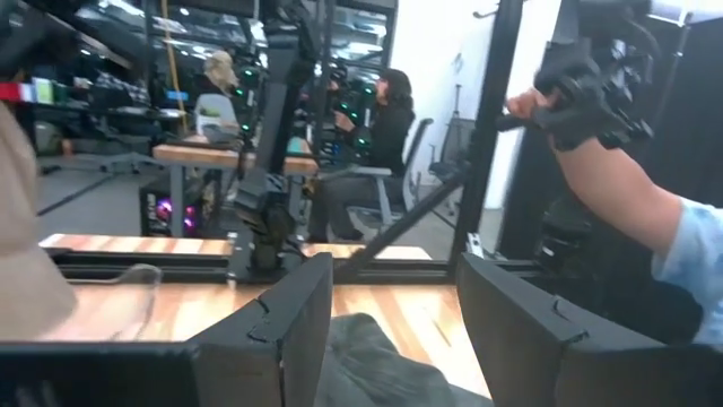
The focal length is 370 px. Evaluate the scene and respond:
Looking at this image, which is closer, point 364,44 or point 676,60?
point 676,60

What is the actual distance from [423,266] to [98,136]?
16.375 feet

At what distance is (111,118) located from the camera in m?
4.284

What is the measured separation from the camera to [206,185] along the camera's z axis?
9.284 feet

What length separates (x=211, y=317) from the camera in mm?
519

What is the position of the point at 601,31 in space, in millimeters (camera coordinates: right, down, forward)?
(237, -176, 361)

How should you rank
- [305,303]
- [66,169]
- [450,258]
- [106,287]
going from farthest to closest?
1. [66,169]
2. [450,258]
3. [106,287]
4. [305,303]

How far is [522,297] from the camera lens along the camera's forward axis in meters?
0.075

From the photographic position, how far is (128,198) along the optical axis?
358.3 cm

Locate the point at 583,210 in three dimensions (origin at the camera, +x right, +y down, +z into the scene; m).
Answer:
(0.434, 0.007, 0.719)

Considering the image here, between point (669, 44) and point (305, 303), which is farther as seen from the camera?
point (669, 44)

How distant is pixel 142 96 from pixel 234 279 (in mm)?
4674

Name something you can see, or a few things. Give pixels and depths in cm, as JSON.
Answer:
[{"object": "dark green hat", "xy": [364, 361], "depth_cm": 35.9}]

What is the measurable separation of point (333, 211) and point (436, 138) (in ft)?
8.614

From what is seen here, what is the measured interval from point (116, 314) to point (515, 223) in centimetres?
304.9

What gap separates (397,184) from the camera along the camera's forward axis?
7.870 feet

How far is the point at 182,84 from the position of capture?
4.357 m

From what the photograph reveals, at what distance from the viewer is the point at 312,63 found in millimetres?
567
